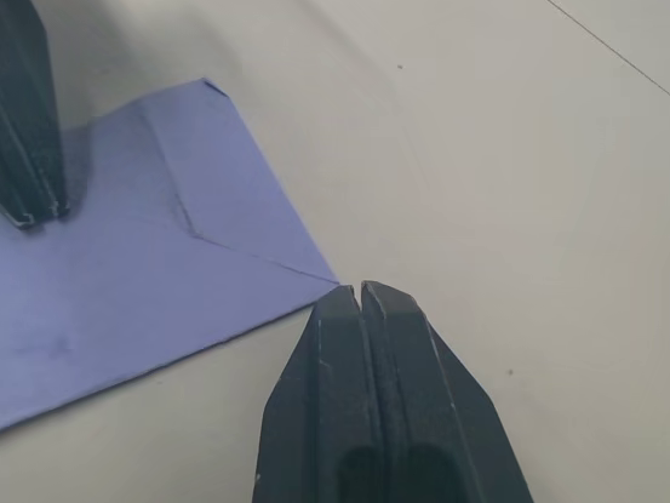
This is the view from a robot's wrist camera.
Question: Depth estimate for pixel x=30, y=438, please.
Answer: Depth: 3.4 inches.

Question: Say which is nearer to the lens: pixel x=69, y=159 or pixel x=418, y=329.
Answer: The nearer one is pixel x=418, y=329.

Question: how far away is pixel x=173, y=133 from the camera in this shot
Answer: I'd estimate 5.0 inches.

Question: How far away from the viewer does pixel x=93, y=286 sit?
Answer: Maybe 3.9 inches.

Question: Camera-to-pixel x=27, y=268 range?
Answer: Looks like 3.9 inches.

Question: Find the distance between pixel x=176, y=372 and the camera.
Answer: 3.6 inches or so.

